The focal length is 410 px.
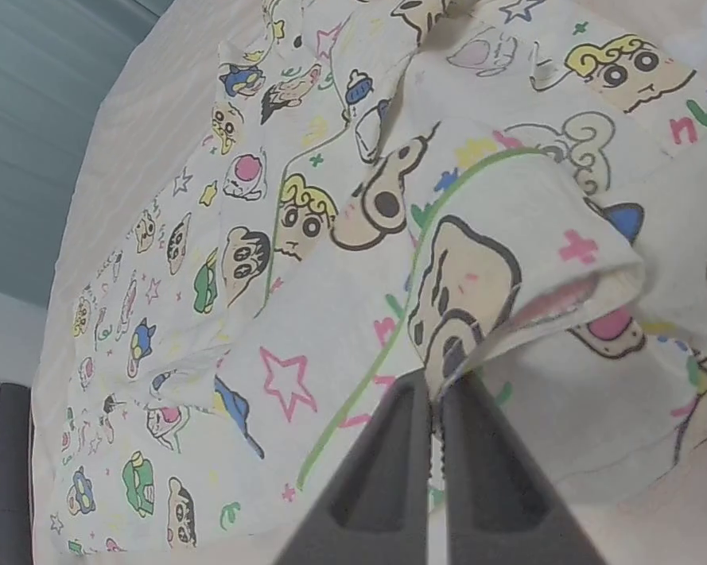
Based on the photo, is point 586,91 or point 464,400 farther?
point 586,91

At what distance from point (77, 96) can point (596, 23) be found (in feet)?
6.028

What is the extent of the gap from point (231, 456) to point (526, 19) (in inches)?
9.96

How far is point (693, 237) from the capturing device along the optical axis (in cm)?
8.5

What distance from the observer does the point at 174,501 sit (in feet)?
0.789

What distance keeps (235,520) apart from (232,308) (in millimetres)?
109

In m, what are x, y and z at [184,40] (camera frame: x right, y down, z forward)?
(-0.327, -0.415, 0.646)

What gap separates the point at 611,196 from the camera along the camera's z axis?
0.098m

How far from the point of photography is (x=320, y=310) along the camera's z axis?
0.140 m

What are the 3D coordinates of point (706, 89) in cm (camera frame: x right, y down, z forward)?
(11.5, -5.6, 9.3)

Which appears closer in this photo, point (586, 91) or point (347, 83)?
point (586, 91)

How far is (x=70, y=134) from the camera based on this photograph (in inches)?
58.93

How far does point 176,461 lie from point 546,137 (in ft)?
0.856

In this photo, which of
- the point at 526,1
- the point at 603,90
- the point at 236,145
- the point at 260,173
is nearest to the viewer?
the point at 603,90

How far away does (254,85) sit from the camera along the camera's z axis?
32.9cm

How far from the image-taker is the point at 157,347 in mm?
328

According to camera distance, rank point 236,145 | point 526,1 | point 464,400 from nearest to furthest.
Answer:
point 464,400 < point 526,1 < point 236,145

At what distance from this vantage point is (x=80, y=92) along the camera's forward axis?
137.5 centimetres

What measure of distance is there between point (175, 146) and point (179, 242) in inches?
6.31

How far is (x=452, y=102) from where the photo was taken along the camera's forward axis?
156mm

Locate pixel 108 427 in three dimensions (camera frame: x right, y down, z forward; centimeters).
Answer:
(-20.0, 12.7, 32.6)

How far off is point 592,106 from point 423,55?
8.9 cm

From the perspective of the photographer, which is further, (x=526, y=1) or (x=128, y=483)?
(x=128, y=483)
